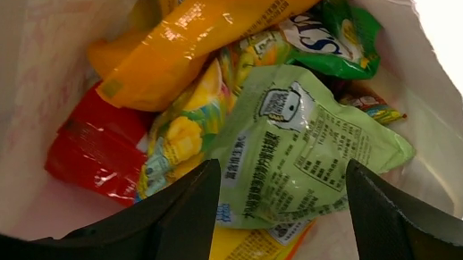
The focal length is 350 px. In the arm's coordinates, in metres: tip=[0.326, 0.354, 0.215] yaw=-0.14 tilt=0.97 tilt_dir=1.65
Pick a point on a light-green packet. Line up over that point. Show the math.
Light-green packet: pixel (283, 148)
Where the gripper would land: (283, 162)
Error right in the picture ≈ 0.000 m
Error up in the picture ≈ 0.006 m
Picture right, in the arm's axes = (cos(yaw), sin(yaw)) = (cos(-0.14), sin(-0.14)) = (0.990, -0.140)
Picture up, in the arm's axes = (-sin(yaw), cos(yaw)) = (0.140, 0.990)
Move = error right · picture right + error up · picture up = 0.000 · (0.990, -0.140) + 0.006 · (0.140, 0.990) = (0.001, 0.006) m
New position = tip + move = (0.326, 0.354) + (0.001, 0.006) = (0.327, 0.360) m
Length of the move = √(0.001² + 0.006²) = 0.006 m
Lined up before moving (within 0.02 m)? 0.006 < 0.02, so yes
